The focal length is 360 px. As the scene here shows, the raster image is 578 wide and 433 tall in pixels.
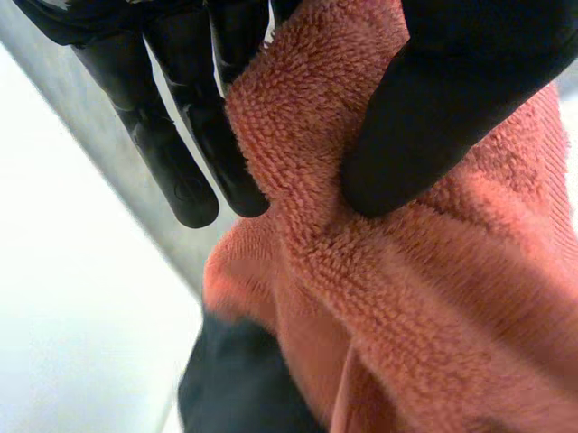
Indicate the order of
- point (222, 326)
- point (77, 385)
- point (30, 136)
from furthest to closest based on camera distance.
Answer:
point (30, 136) → point (77, 385) → point (222, 326)

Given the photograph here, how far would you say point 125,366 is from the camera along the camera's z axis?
46.5cm

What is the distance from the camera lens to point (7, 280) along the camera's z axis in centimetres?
43.0

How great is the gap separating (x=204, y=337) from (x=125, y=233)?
288 millimetres

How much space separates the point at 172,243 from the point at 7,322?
0.770ft

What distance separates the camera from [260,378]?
0.210m

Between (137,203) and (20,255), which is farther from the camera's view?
(137,203)

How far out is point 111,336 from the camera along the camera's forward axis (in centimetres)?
46.6

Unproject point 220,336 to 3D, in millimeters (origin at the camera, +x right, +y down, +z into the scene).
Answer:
(-56, 95, 287)

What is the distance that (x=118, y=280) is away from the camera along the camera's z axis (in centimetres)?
50.4

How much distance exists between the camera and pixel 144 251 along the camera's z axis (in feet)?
1.816

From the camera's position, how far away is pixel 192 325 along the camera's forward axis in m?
0.547

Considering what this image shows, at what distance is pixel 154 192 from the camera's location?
22.14 inches

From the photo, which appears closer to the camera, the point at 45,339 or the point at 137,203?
the point at 45,339

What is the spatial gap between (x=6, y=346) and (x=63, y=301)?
2.85 inches

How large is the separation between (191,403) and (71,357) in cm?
26.4

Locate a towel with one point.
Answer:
(425, 298)

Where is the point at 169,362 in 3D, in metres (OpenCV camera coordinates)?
(-0.173, 0.205, 0.506)
